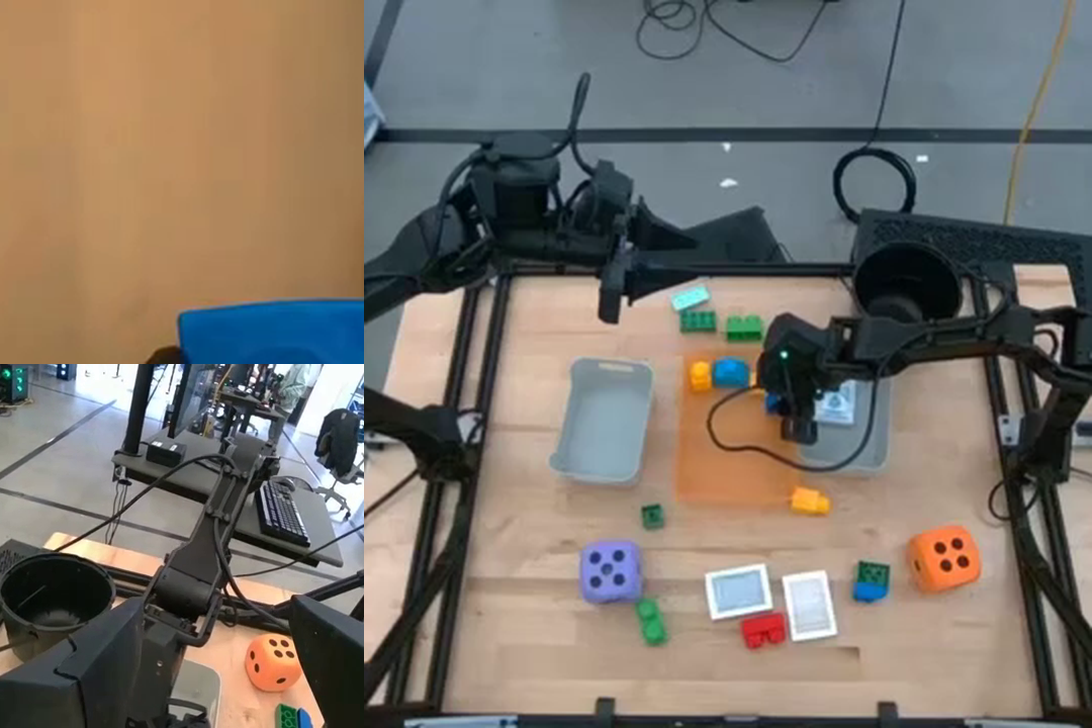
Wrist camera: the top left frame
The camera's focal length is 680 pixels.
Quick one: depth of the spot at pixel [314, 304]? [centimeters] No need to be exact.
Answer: Depth: 9 centimeters.
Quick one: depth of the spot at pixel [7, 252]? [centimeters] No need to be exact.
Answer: Depth: 16 centimeters.
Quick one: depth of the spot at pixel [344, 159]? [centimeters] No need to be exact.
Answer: Depth: 16 centimeters.
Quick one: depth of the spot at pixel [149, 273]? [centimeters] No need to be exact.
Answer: Depth: 16 centimeters.
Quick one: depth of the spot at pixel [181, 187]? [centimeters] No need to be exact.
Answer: Depth: 16 centimeters.
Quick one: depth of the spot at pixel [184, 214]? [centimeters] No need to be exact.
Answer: Depth: 16 centimeters.
